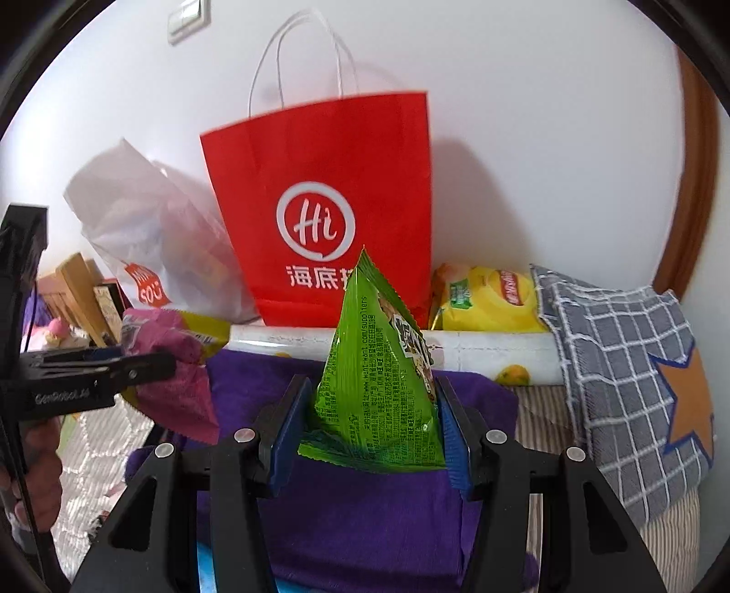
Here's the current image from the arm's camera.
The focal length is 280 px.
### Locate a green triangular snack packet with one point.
<379, 388>

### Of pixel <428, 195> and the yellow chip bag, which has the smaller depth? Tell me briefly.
Pixel <428, 195>, it seems.

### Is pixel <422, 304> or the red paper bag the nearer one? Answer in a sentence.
The red paper bag is in front.

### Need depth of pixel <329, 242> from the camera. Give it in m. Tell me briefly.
Close to 0.270m.

